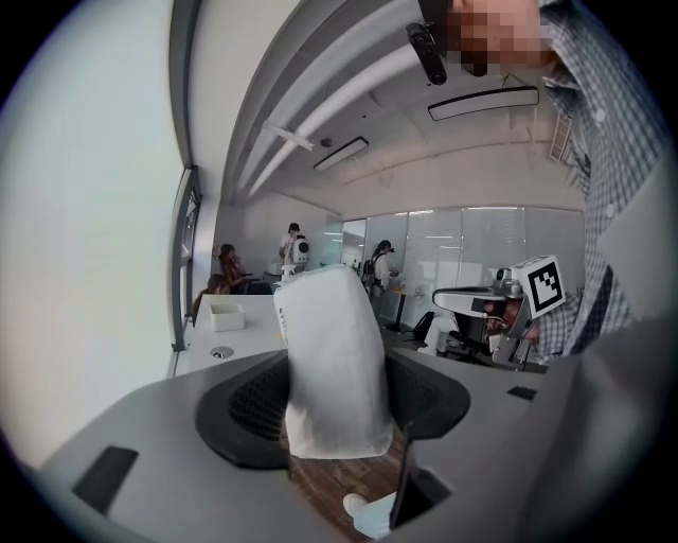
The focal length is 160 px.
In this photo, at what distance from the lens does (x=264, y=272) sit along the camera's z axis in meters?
3.156

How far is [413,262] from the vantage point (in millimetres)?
3030

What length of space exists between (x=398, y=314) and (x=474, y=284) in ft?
4.632

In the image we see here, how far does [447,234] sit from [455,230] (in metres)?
0.155

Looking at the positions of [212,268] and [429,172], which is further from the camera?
[429,172]

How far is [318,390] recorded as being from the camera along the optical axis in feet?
0.234

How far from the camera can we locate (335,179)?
417.5 cm

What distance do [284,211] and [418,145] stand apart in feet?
10.414

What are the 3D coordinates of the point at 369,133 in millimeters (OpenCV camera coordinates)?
(573, -2433, 2258)

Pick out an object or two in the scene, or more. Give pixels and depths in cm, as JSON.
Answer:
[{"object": "box", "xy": [227, 315], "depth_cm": 50.1}, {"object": "packet", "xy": [331, 365], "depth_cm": 7.1}]

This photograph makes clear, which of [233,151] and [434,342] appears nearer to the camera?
[233,151]

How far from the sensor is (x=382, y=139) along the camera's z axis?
240.1cm

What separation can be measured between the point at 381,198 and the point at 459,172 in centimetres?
180.3

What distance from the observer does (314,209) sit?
398.6 centimetres

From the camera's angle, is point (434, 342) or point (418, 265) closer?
point (434, 342)

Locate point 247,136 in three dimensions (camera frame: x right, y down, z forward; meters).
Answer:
(-0.748, -1.136, 0.995)

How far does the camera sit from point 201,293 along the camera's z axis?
1.371 metres

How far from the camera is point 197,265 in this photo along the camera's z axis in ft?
5.718
